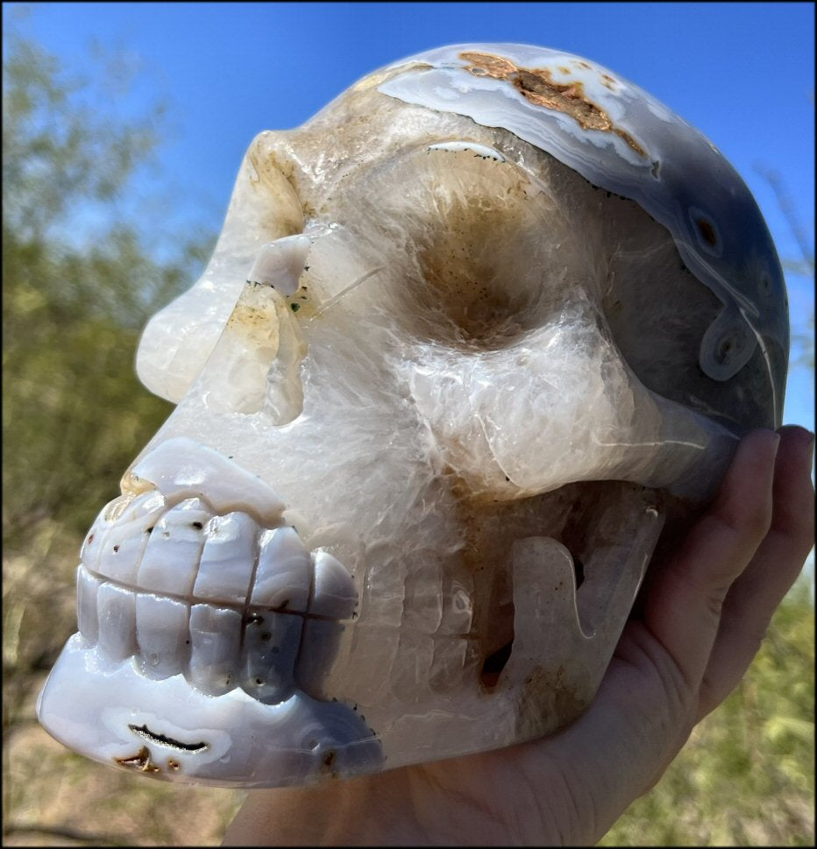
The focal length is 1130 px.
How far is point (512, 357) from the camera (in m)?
0.233
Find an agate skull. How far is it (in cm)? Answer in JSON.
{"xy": [422, 428], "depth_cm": 23.5}
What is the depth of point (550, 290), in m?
0.237
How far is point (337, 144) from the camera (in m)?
0.251
